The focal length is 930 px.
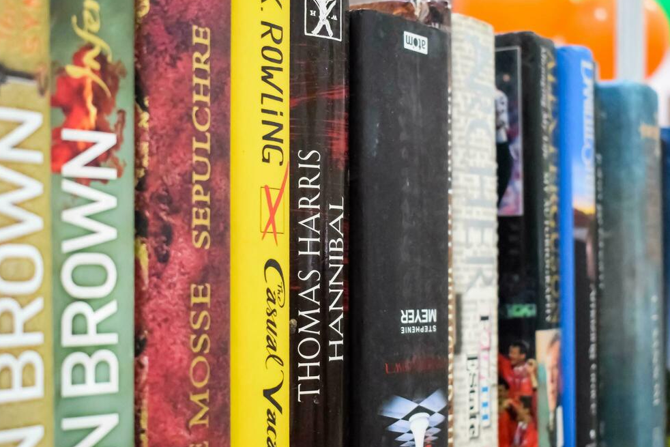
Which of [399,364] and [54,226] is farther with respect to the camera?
[399,364]

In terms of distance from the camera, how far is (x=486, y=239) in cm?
58

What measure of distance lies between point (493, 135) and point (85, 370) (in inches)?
13.5

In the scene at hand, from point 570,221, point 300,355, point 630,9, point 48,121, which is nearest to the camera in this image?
point 48,121

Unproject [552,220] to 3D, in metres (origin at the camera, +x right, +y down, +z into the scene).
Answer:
(0.15, 0.00, 0.65)

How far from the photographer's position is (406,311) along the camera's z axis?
0.48 m

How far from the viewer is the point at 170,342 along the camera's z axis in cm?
37

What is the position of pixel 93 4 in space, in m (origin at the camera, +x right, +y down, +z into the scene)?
(-0.09, -0.08, 0.34)

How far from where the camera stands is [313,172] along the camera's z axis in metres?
0.44

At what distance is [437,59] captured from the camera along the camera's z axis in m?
0.52

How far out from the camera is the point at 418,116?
50cm

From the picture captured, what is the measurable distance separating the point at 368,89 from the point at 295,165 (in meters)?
0.07

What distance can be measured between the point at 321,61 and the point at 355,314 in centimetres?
13

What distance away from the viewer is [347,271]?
0.47 metres

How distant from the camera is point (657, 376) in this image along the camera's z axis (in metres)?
0.78

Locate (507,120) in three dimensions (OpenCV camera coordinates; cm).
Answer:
(12, -7, 64)

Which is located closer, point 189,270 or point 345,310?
point 189,270

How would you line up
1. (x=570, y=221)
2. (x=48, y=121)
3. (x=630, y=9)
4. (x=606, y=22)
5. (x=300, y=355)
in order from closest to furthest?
(x=48, y=121)
(x=300, y=355)
(x=570, y=221)
(x=630, y=9)
(x=606, y=22)

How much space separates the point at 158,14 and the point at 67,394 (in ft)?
0.49

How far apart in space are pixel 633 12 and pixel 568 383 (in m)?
0.69

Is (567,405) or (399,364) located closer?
(399,364)

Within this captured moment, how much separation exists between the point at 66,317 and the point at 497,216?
1.21 feet

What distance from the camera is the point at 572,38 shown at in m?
1.97
